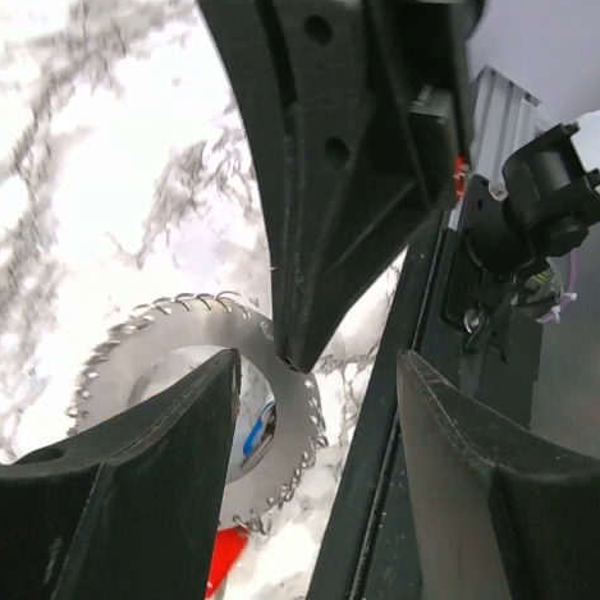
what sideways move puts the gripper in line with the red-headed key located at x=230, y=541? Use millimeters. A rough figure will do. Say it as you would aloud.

left: fifty-nine millimetres

